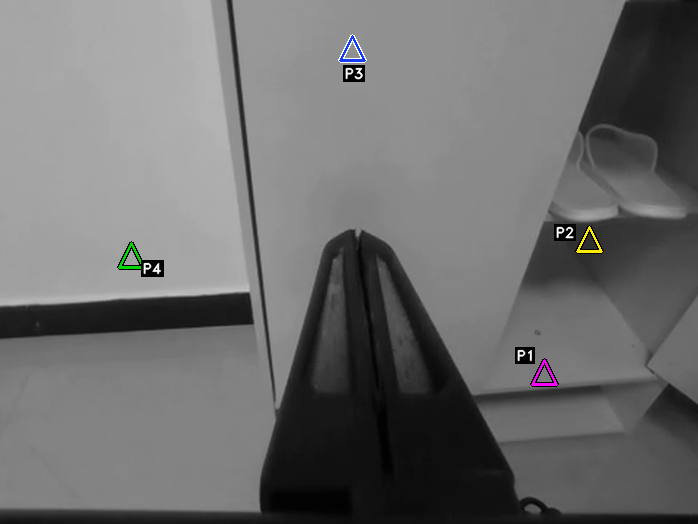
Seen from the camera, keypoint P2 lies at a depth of 73 cm.
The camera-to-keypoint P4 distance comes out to 70 cm.
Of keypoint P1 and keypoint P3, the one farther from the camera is keypoint P1.
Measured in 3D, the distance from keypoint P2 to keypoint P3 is 58 cm.
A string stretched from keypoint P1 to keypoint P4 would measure 59 cm.
